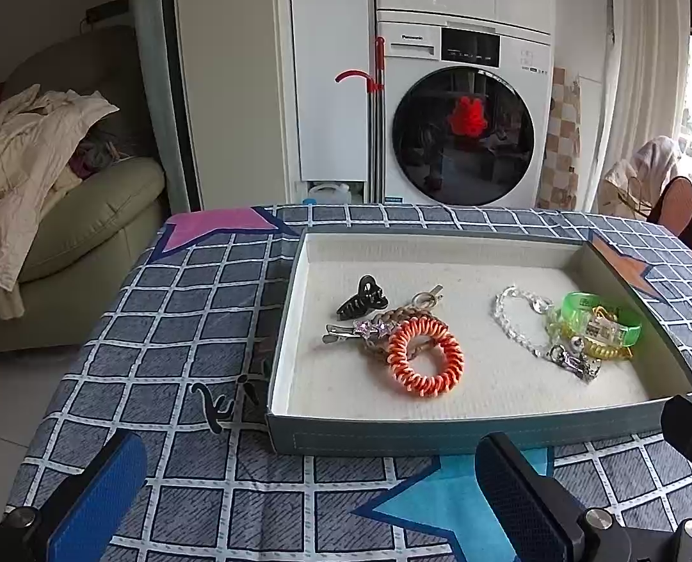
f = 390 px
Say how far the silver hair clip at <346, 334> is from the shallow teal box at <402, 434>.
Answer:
around 0.102 m
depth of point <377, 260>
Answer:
around 0.365 m
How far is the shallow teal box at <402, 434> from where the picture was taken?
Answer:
around 0.183 m
